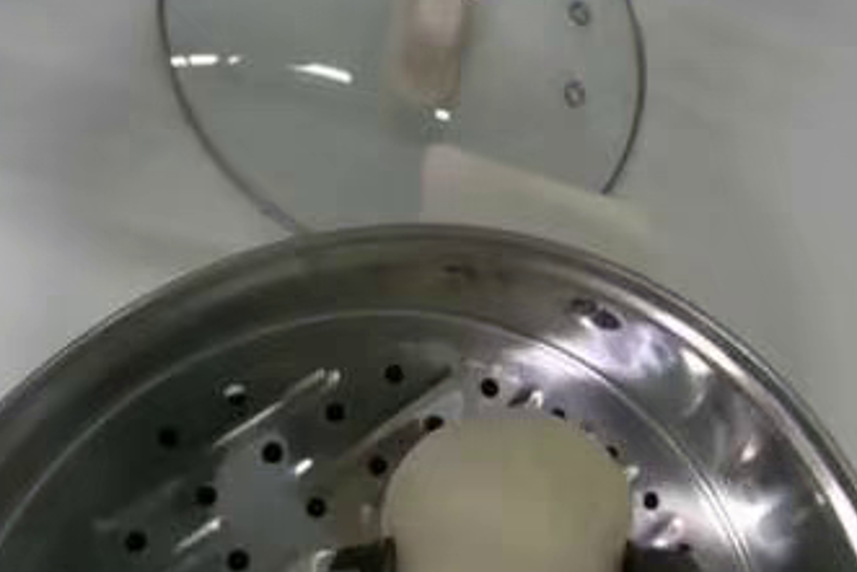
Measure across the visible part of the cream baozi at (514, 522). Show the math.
Physical size ≈ 6.6 cm
Endpoints: (384, 522), (630, 522)
Size in the image = 630 − 384 = 246 px
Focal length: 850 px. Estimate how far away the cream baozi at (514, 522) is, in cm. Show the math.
Distance = focal length × physical size ÷ size in the image = 850 × 6.6 ÷ 246 = 22.8 cm
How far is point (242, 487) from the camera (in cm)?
27.8
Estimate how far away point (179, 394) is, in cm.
26.9
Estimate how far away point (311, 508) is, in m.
0.288
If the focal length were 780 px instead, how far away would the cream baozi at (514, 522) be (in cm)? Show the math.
Distance = focal length × physical size ÷ size in the image = 780 × 6.6 ÷ 246 = 20.9 cm
